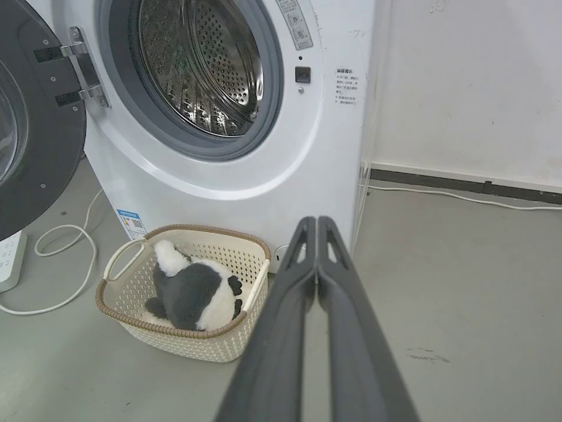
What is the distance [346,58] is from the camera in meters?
0.359

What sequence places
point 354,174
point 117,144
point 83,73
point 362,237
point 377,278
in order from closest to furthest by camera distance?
point 354,174 → point 83,73 → point 117,144 → point 377,278 → point 362,237

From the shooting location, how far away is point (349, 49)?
353mm

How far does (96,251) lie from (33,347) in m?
0.283

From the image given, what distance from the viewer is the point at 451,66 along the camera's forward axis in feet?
2.445

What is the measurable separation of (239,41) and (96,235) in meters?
0.704

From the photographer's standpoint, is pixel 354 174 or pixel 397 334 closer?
pixel 354 174

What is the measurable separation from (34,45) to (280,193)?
455mm

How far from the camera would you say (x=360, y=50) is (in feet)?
1.139

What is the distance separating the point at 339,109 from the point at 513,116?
27.73 inches

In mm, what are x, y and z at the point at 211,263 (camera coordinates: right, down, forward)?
(-145, 109, 618)

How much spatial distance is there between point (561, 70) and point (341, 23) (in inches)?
29.29

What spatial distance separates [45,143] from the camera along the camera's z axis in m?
0.528

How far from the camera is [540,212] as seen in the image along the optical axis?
82.8cm

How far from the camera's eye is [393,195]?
0.969 metres

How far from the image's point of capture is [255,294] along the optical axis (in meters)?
0.497

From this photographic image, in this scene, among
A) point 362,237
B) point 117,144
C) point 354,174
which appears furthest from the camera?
point 362,237

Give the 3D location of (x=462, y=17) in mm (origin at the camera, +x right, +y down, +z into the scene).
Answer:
(463, -499, 674)

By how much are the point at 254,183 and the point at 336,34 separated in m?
0.296

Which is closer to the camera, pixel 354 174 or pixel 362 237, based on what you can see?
pixel 354 174

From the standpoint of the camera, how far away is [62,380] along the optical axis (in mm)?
578

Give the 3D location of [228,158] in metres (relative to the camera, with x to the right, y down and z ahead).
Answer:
(-0.100, -0.100, 0.558)

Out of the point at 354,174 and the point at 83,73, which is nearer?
the point at 354,174
